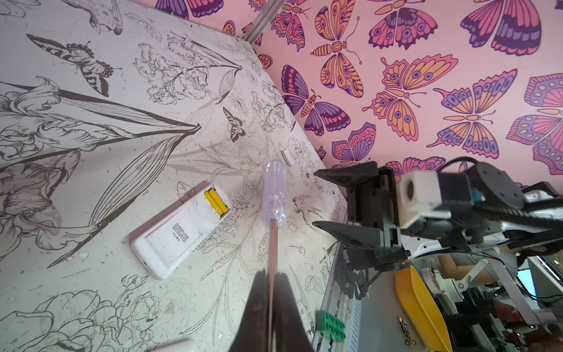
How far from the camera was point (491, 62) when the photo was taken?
529 mm

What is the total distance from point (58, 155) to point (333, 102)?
2.449 feet

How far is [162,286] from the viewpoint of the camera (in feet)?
0.77

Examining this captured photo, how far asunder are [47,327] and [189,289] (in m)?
0.12

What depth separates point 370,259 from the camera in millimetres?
501

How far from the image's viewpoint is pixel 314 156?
74.5 cm

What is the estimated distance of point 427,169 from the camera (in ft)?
2.23

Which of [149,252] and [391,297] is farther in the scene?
[391,297]

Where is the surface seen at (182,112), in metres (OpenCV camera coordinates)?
(-0.165, -0.105, 0.373)

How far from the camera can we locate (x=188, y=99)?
0.40 metres

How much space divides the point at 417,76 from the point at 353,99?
7.41 inches

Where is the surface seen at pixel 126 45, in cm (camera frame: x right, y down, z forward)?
(-25.3, -20.9, 34.8)

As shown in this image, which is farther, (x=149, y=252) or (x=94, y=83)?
(x=94, y=83)

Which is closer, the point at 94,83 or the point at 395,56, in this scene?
the point at 94,83

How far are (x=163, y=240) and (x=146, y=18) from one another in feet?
1.43

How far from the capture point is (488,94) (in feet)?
1.81

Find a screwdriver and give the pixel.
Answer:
[274,195]

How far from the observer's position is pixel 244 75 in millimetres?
618
